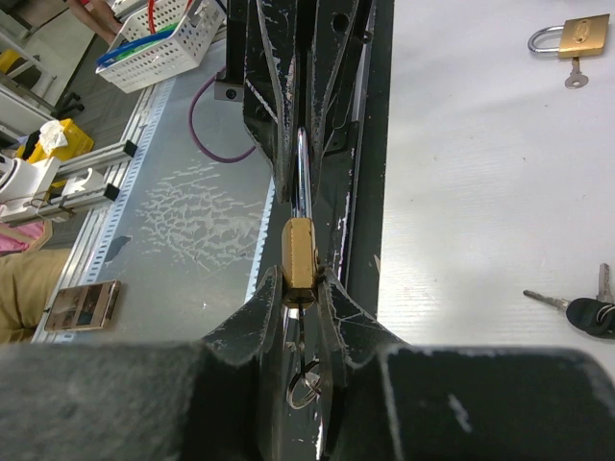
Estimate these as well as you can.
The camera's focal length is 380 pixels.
Between pixel (405, 119) and pixel (533, 111), the one more in the foreground is pixel (533, 111).
Measured point to point, pixel (533, 111) and pixel (409, 163) are 0.139 metres apart.
The distance between the lens and pixel (409, 163) is 0.447 metres.
The range from the camera to pixel (463, 284) is 0.356 metres.
